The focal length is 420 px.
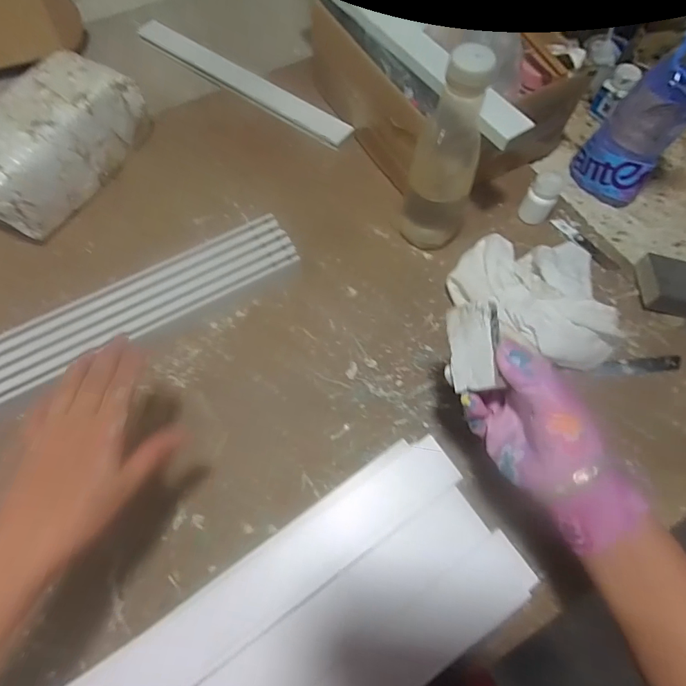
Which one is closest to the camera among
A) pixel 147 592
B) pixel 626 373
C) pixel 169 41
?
pixel 147 592

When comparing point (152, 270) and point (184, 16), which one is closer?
point (152, 270)

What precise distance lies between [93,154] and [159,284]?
224 millimetres

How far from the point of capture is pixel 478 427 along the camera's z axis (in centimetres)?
36.8

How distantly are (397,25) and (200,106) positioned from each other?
0.318 meters

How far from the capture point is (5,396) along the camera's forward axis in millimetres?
442

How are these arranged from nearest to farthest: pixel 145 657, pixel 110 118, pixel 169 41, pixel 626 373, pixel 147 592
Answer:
pixel 145 657 → pixel 147 592 → pixel 626 373 → pixel 110 118 → pixel 169 41

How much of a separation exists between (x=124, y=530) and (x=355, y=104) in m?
0.596

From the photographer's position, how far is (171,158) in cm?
60.8

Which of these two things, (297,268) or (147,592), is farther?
(297,268)

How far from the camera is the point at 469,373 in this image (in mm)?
334

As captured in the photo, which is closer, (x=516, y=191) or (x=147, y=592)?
(x=147, y=592)

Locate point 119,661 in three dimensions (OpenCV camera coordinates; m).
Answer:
(-0.156, 0.223, 0.293)

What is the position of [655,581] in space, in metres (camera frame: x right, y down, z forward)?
(0.193, 0.148, 0.259)

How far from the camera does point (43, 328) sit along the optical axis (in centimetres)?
46.6

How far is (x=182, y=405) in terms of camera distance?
1.539ft

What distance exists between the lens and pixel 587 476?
0.282 m

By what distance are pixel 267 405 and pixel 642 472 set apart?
399 millimetres

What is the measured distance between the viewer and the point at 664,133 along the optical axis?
497mm

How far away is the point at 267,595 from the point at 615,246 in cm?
59.5

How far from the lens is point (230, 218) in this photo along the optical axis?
58.2 cm

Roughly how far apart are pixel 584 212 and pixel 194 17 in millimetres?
729

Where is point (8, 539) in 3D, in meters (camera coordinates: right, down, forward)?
(-0.194, 0.114, 0.243)
